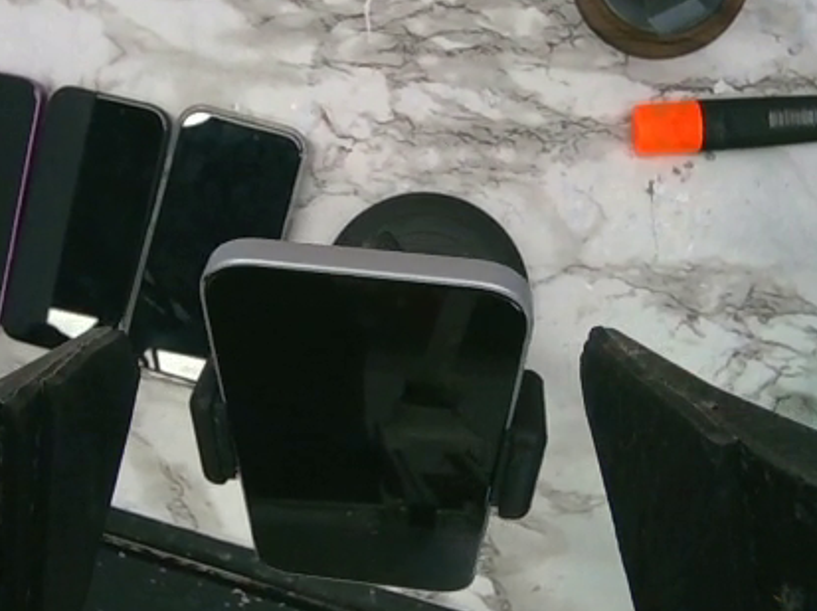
Of the two upright gridlines in a rule-of-thirds overlay, which one, left or right, is more distant from the brown disc? left
If someone wants the gripper to back off from the brown disc, which way, right or left, should they move it in the camera's view? left
